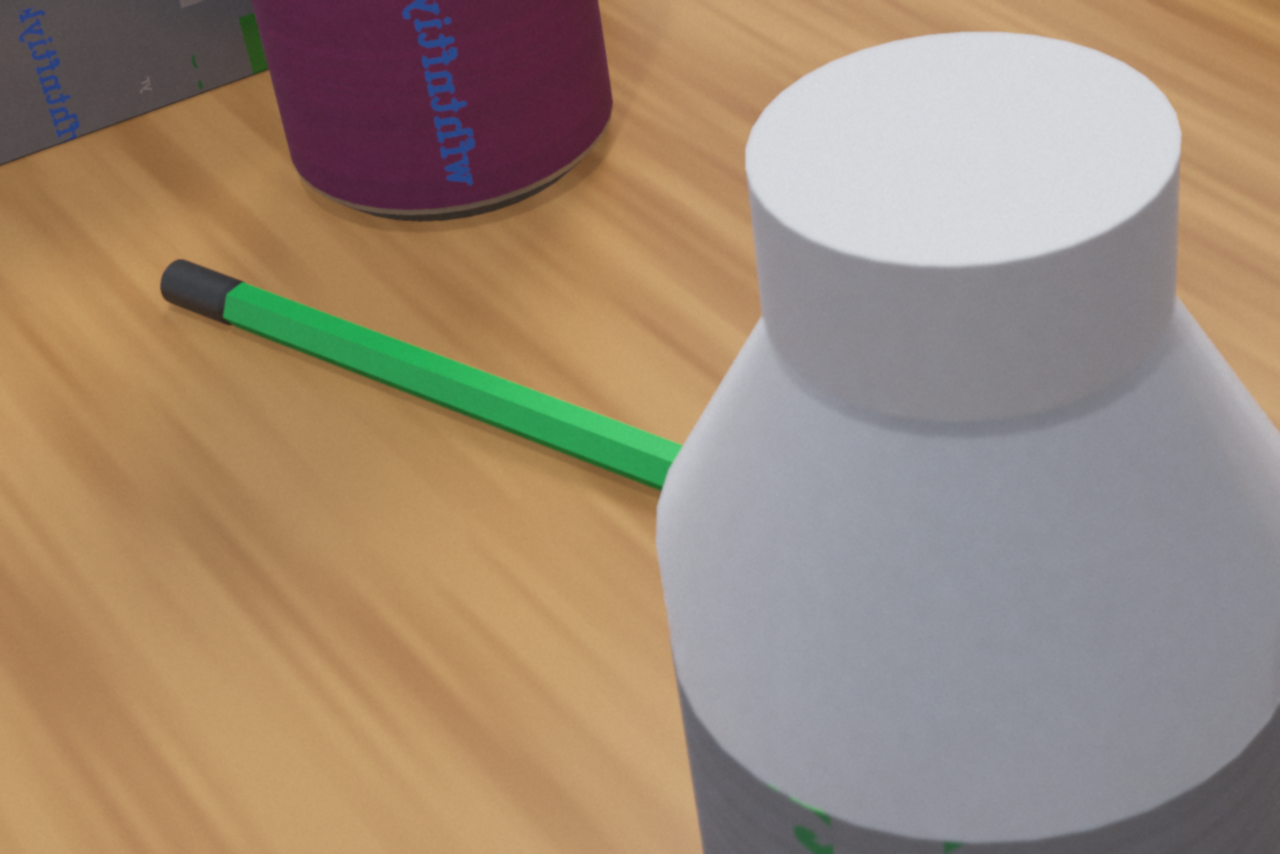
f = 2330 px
What distance is the bottle @ (975, 485) from the camera at? Answer: Approximately 16.1 centimetres
Which is further off, the spot at pixel (917, 517) or the spot at pixel (1026, 24)? Answer: The spot at pixel (1026, 24)
what's the real distance the spot at pixel (746, 635) to the bottle @ (975, 485) Answer: Approximately 2.2 centimetres
